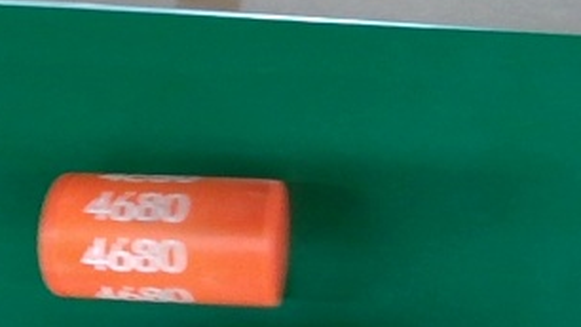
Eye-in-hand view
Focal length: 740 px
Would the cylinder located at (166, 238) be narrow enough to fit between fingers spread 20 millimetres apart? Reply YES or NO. NO
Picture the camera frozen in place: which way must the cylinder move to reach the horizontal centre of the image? right
